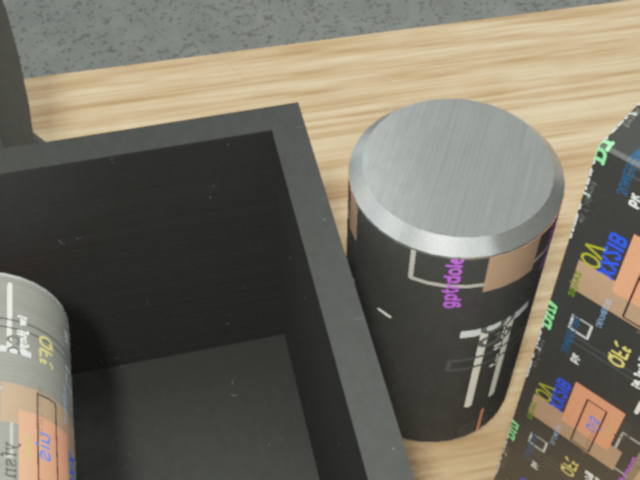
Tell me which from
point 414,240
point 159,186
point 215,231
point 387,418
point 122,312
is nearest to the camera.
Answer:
point 387,418

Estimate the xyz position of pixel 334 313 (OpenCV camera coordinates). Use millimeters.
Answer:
(4, 20, 260)

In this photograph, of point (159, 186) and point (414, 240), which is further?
point (159, 186)

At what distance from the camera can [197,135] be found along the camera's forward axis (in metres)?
0.302

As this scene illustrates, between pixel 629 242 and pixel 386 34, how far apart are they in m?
0.315

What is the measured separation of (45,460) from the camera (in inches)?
9.81

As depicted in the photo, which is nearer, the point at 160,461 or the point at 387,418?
the point at 387,418

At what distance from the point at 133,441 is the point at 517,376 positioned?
153 millimetres

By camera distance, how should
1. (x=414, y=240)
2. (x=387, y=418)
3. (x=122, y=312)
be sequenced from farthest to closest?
(x=122, y=312) → (x=414, y=240) → (x=387, y=418)

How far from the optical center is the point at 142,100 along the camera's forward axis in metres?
0.488

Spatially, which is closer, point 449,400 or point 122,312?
point 449,400

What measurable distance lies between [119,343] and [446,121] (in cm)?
15.8

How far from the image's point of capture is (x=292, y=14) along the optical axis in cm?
182.8

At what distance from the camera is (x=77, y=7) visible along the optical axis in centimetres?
184.5

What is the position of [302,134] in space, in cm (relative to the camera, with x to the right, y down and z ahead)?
(-0.6, -3.3, 30.3)

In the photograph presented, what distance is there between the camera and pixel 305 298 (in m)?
0.294

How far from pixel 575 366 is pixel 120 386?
0.612 feet

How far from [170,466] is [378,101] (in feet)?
0.716

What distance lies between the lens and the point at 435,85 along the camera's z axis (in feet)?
1.620

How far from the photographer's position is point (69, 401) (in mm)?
278

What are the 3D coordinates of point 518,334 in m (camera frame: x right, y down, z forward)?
(0.067, 0.032, 0.326)

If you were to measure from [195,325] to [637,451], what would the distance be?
0.570ft

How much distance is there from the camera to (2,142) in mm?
325
